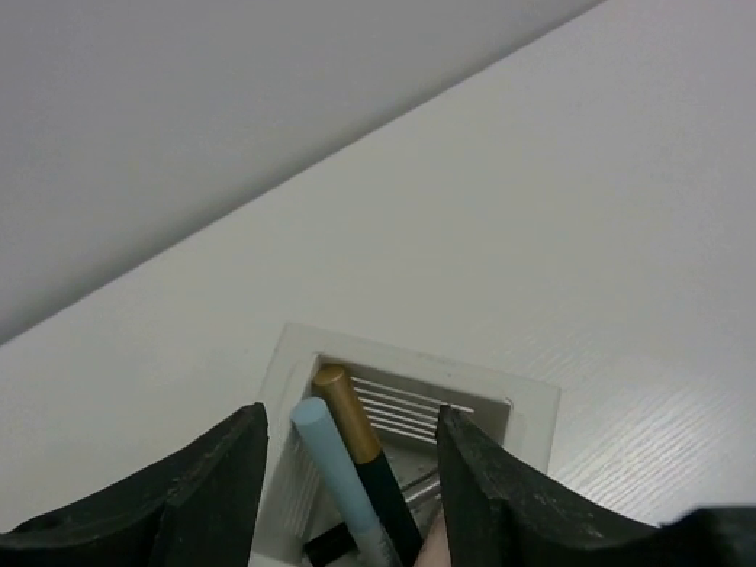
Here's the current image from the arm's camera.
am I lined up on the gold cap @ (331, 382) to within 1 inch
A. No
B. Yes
A
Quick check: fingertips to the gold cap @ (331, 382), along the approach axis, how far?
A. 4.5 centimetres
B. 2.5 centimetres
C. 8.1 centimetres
A
